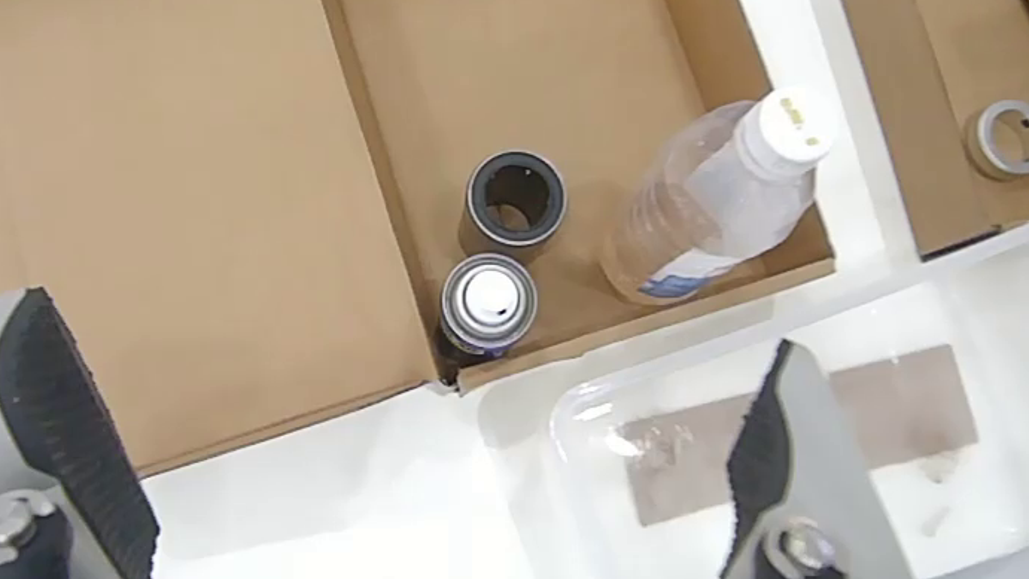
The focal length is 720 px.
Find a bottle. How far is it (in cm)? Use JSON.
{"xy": [730, 185], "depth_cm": 27.7}
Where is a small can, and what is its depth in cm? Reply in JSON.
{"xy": [486, 316], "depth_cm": 31.9}
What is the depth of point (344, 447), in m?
0.41
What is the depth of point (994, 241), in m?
0.34
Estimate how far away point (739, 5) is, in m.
0.39
